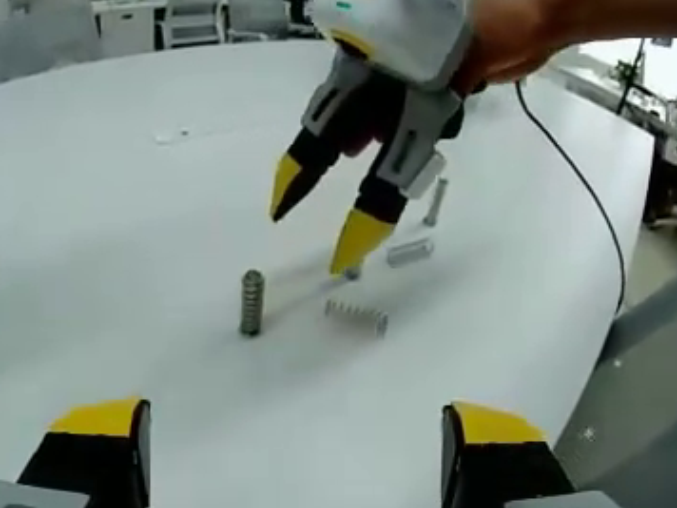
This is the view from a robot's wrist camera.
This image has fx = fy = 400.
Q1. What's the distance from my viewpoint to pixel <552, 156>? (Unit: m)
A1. 0.747 m

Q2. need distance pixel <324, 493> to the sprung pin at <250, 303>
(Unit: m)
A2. 0.137 m

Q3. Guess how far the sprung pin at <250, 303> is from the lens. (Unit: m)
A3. 0.271 m

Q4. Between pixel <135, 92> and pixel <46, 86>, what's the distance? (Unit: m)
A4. 0.265 m

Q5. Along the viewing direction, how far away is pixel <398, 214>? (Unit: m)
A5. 0.235 m

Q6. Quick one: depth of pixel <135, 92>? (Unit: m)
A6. 0.669 m

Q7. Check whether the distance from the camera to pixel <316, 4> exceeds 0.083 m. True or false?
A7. True

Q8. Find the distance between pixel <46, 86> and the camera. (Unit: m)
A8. 0.671 m

